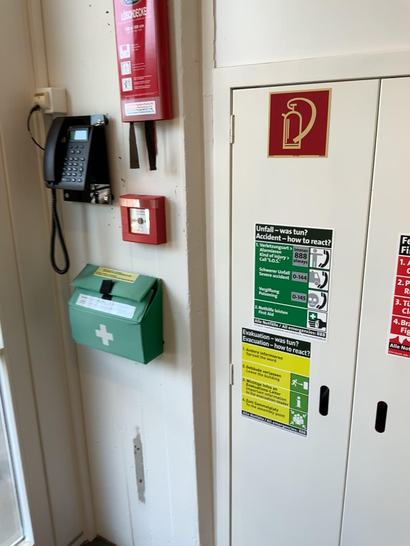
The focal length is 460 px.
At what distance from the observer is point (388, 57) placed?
0.93 m

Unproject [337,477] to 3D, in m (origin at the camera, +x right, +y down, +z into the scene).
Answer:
(0.36, 0.57, 1.24)

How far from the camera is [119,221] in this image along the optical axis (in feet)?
4.57

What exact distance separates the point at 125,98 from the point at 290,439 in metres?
1.05

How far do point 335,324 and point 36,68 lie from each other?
1.14 m

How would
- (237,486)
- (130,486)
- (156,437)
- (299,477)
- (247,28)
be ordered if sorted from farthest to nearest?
(130,486) → (156,437) → (237,486) → (299,477) → (247,28)

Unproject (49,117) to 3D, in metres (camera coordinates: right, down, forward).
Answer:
(-0.48, -0.47, 1.42)

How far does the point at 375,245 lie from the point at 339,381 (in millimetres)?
369

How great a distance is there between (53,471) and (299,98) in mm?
1493

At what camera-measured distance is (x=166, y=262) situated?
4.37ft

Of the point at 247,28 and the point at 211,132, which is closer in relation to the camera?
the point at 247,28

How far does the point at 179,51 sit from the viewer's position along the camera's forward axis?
1.14m

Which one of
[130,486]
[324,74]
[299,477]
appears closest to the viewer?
[324,74]

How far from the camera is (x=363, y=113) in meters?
0.98

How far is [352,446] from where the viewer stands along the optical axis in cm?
119

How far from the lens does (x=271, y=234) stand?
1.17 metres

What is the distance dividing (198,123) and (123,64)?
259mm

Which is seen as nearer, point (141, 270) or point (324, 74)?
point (324, 74)

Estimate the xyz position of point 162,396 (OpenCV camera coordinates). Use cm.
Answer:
(-14, 42, 148)

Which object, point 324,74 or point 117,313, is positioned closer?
point 324,74

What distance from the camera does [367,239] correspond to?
41.1 inches

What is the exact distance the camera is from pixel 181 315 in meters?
1.35

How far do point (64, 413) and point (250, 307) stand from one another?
88 centimetres
